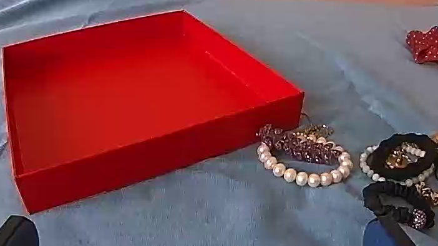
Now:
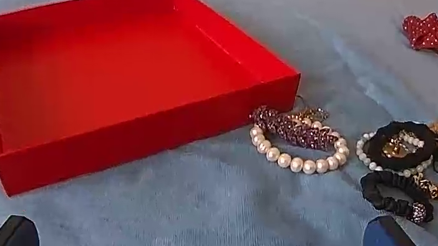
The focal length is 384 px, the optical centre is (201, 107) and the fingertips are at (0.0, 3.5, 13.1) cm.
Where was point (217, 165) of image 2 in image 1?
[226, 182]
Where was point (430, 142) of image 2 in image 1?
[432, 151]
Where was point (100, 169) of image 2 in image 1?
[116, 188]
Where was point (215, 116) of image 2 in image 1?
[223, 136]
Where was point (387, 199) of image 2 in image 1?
[387, 207]
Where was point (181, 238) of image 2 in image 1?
out of view
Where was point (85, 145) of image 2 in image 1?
[100, 165]
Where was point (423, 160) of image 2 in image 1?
[424, 169]
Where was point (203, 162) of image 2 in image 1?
[213, 179]
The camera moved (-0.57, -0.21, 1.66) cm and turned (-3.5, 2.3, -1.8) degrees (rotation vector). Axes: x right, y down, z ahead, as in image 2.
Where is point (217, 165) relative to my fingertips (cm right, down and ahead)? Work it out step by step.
Same point in image 1: (226, 182)
Lens distortion: small
Corrected for the turn = (226, 182) rotated by (3.5, -2.3, 1.8) degrees = (208, 158)
Disparity in x = 208 - 217 = -9 px, too small to triangulate
Estimated depth ≈ 26.3 cm
Right of the camera = (x - centre x) × depth / focal length = (217 - 201) × 26.3 / 384 = 1.1 cm
Down from the camera = (y - centre y) × depth / focal length = (165 - 107) × 26.3 / 384 = 4.0 cm
Offset = (right, down, depth) - fingertips = (1.1, 4.0, 26.3) - (0.0, 3.5, 13.1) = (1.1, 0.5, 13.2) cm
Between the fingers? no
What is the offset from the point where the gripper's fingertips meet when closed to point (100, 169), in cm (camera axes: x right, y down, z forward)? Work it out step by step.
Same point in image 1: (116, 188)
Lens distortion: small
Corrected for the turn = (116, 188) rotated by (3.5, -2.3, 1.8) degrees = (99, 162)
Disparity in y = 162 - 169 = -7 px, too small to triangulate
Estimated depth ≈ 25.1 cm
Right of the camera ≈ -6.8 cm
Down from the camera ≈ 4.2 cm
Offset = (right, down, depth) - fingertips = (-6.8, 4.2, 25.1) - (0.0, 3.5, 13.1) = (-6.8, 0.7, 12.0) cm
Between the fingers? no
